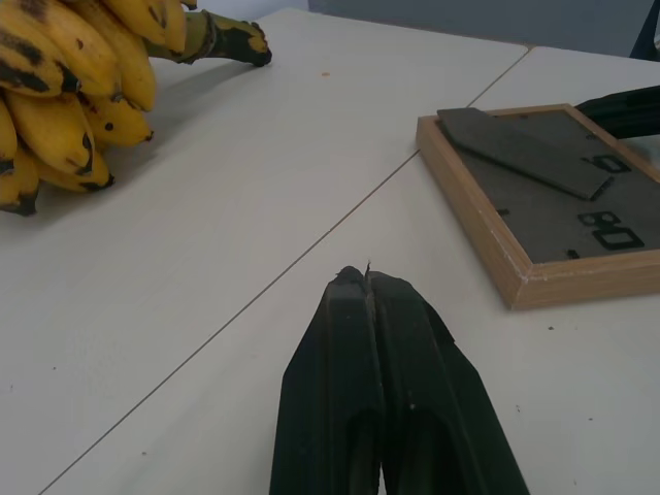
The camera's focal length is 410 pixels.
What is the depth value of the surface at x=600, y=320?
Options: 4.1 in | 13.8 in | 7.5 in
7.5 in

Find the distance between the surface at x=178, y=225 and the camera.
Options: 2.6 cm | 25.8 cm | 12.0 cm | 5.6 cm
25.8 cm

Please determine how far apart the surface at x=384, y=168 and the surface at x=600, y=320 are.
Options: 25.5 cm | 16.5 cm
16.5 cm

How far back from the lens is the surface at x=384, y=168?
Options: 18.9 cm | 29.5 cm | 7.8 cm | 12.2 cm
29.5 cm

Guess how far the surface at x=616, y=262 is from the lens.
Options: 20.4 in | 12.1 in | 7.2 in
7.2 in

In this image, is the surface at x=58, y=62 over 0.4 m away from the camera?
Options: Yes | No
No

